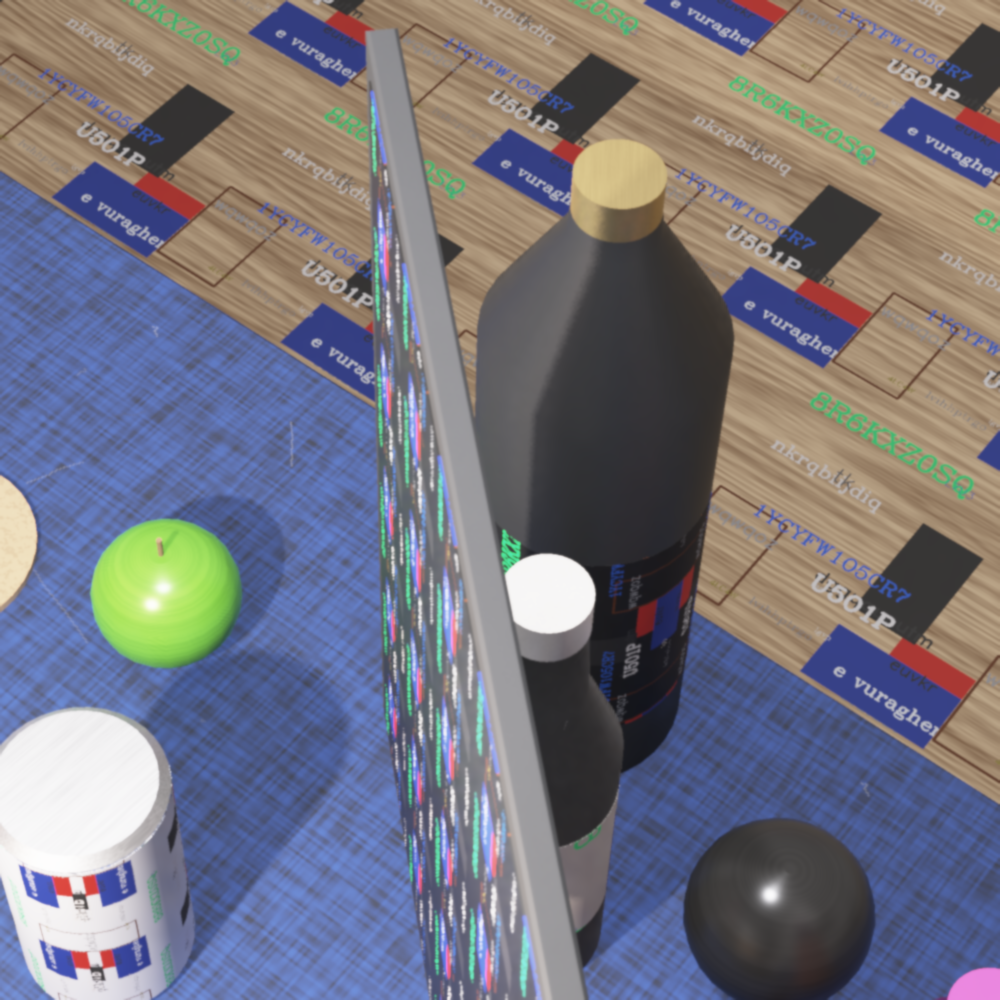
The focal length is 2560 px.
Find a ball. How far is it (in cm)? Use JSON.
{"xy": [779, 912], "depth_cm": 92.9}
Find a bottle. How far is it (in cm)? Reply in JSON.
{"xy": [610, 422], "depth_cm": 84.7}
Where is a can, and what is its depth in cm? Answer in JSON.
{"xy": [94, 856], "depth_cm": 87.7}
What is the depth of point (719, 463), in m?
2.21
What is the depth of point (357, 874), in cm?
101.0
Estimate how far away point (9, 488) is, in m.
1.11
